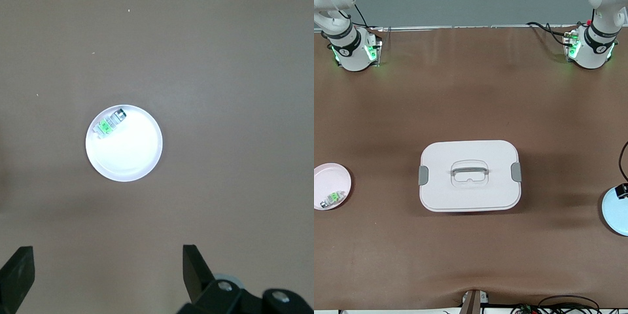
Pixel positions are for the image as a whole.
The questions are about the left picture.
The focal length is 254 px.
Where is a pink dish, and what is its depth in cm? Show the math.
Location: (130, 150)
Endpoints: (96, 116), (151, 170)
Span in pixels = √((151 - 96)² + (170 - 116)²) = 77 px
Real span ≈ 18.4 cm
Depth = focal length × real span / span in pixels = 254 × 18.4 / 77 = 60.7 cm
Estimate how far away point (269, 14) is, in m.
0.596
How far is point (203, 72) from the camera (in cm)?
60.9
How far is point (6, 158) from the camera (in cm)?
62.6
